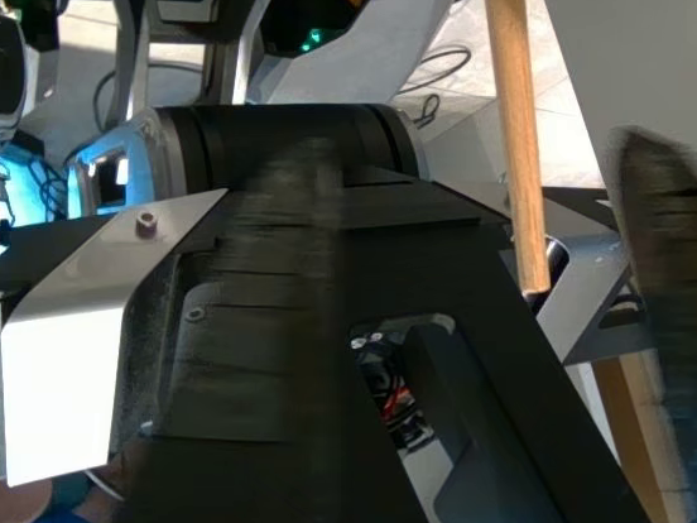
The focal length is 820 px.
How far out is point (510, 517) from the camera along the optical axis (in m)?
0.397

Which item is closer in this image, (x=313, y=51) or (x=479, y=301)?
(x=479, y=301)

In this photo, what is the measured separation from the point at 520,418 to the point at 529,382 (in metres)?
0.022

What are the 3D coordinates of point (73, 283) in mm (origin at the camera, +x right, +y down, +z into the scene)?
(-122, 9, 372)

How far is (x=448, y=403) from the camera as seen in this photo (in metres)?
0.436

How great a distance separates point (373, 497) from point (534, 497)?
0.083m

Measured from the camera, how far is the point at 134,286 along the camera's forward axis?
0.379m

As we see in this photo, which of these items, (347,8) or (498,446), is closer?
(498,446)

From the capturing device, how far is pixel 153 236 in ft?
1.316

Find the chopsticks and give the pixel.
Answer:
(504, 0)

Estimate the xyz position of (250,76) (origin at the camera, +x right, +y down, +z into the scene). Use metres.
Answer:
(-0.098, -0.185, 0.815)

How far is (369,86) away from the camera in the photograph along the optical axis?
2.898 ft

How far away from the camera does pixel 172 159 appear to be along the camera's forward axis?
18.73 inches

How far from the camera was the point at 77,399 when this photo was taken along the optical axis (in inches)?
16.32

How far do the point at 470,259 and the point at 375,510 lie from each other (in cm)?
15.9

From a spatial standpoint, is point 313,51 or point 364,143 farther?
point 313,51

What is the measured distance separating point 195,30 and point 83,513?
1077 mm

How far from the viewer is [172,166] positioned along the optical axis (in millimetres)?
475
